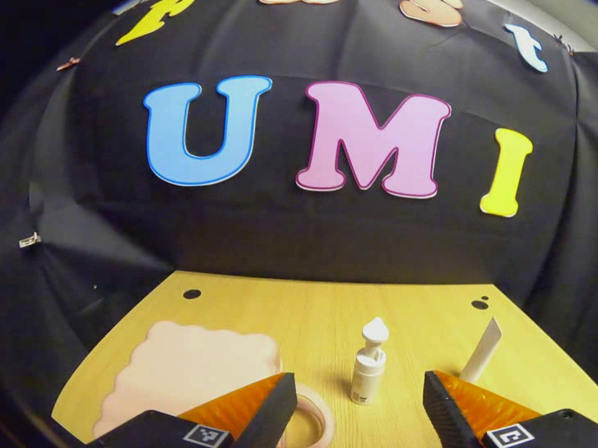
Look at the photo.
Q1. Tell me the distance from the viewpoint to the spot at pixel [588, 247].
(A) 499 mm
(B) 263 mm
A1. A

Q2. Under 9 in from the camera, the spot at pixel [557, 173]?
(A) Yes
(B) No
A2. B

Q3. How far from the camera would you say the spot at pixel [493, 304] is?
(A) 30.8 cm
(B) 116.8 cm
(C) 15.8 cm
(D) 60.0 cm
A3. D

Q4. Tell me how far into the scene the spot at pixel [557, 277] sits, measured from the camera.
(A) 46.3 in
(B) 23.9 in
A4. B

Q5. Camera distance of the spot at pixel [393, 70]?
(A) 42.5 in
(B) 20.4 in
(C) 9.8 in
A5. B

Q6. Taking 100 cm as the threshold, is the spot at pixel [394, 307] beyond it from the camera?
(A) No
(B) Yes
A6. A

